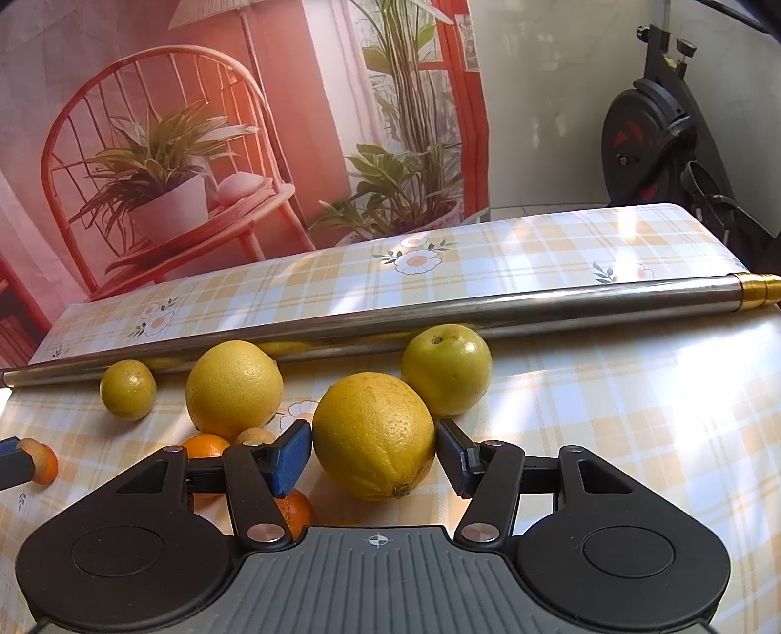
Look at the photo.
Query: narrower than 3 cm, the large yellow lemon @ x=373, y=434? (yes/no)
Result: no
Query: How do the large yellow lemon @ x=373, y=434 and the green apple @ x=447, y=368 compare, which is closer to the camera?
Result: the large yellow lemon
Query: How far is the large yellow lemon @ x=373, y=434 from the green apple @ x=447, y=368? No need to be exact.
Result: 0.06 m
